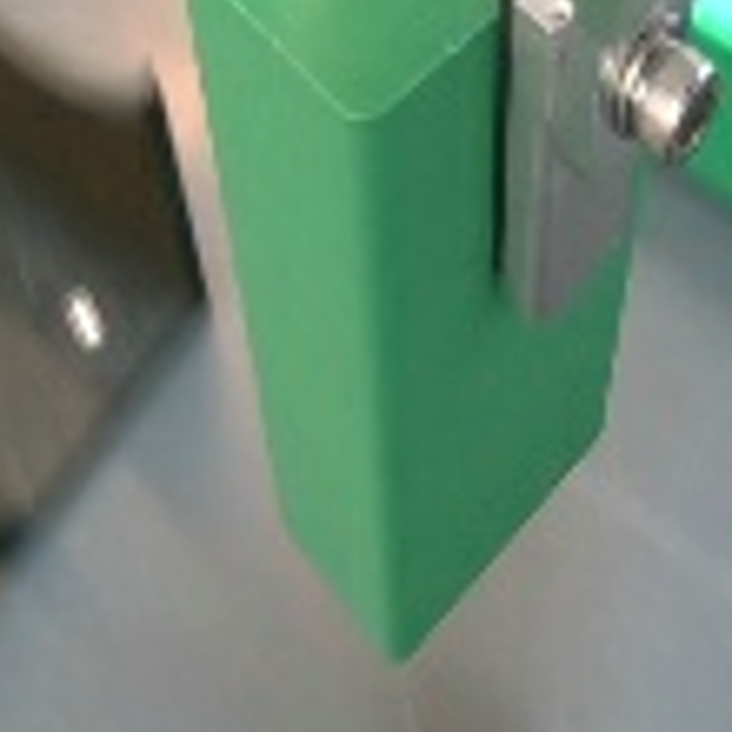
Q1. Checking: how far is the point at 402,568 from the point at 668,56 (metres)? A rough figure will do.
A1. approximately 0.08 meters

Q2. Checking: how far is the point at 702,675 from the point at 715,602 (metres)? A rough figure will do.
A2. approximately 0.02 meters

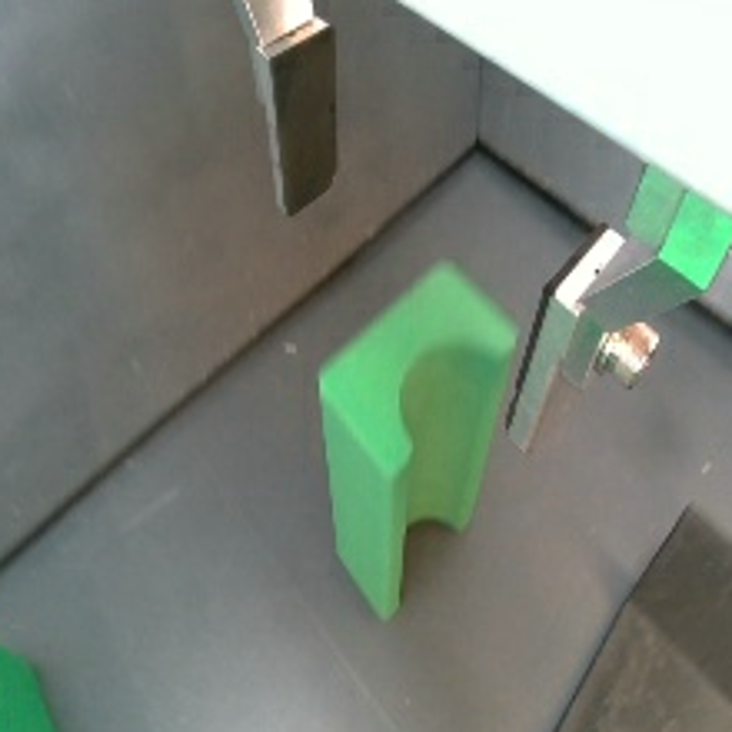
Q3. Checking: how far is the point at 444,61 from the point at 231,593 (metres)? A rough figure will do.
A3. approximately 0.28 meters

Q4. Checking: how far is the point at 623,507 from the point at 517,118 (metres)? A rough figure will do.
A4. approximately 0.21 meters

